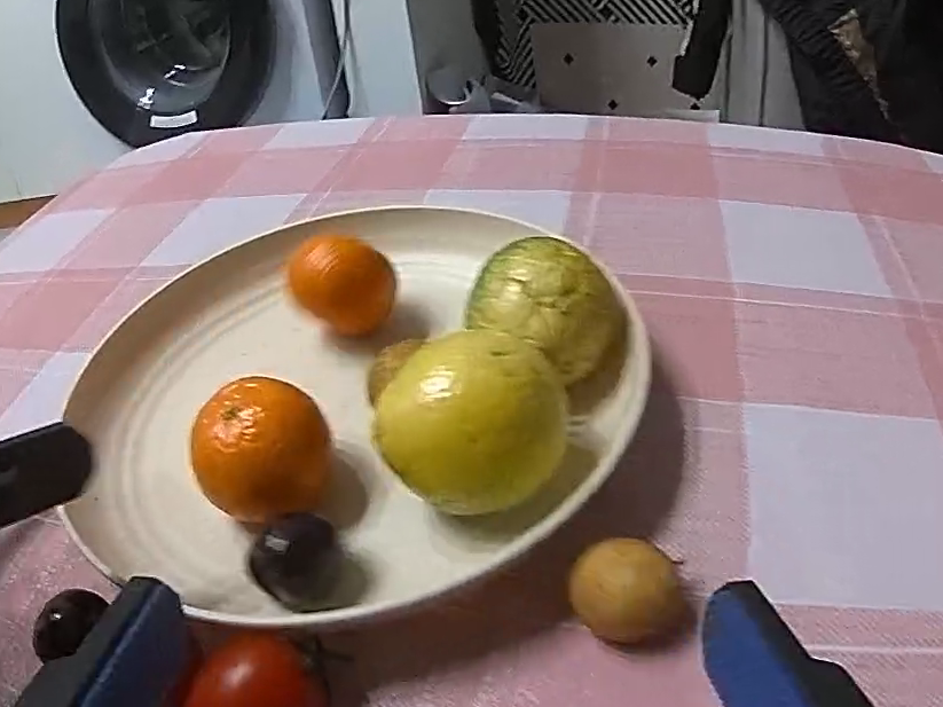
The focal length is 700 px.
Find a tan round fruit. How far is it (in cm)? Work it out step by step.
Position in the image: (623, 590)
Opposite edges: (571, 606), (683, 580)
Size in the image = √((683 - 571)² + (606 - 580)²) = 115 px
Physical size ≈ 2.7 cm
Depth = focal length · physical size / size in the image = 700 · 2.7 / 115 = 16.4 cm
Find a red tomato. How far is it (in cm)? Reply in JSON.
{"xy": [253, 694], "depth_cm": 13.9}
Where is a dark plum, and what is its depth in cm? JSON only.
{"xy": [296, 557], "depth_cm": 17.0}
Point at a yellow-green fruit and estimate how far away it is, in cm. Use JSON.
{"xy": [471, 422], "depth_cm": 16.7}
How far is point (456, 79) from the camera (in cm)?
118.4
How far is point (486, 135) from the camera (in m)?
0.413
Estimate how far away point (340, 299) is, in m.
0.244
